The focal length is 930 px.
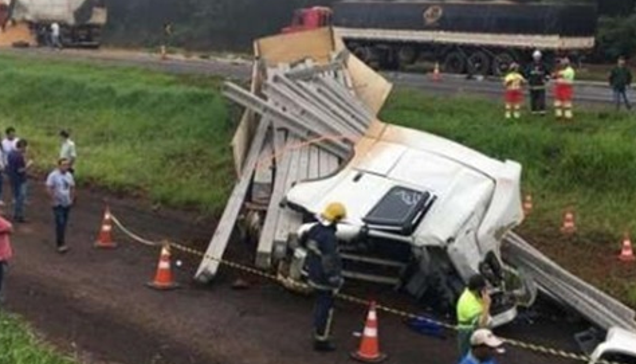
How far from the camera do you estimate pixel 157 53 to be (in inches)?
1882

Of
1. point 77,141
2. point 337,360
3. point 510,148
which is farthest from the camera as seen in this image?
point 77,141

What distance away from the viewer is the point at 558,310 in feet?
41.4

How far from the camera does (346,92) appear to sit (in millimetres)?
15370

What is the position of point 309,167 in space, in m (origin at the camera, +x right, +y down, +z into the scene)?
(-0.13, -0.22, 13.69)

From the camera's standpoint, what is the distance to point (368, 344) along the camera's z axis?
10416 mm

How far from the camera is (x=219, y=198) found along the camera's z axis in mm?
17983

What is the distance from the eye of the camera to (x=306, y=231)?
11.4 meters

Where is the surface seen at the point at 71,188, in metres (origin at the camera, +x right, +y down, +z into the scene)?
(-3.79, 0.10, 14.30)

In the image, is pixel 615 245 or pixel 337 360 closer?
pixel 337 360

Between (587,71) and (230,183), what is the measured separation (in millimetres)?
22408

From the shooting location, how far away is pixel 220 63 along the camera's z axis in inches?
1491

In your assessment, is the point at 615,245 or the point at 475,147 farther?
the point at 475,147

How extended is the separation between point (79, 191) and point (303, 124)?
24.9ft

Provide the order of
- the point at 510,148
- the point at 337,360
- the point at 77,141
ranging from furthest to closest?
the point at 77,141
the point at 510,148
the point at 337,360

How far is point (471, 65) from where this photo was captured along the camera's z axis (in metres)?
34.5

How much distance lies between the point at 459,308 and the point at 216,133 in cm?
1419

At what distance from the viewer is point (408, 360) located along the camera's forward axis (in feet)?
34.3

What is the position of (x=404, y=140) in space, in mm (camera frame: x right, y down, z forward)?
(1251, -601, 13546)

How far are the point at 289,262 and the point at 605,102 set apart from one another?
13.9 m

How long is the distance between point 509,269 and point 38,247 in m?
7.24

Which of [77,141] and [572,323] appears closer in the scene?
[572,323]

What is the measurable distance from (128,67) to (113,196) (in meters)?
13.8
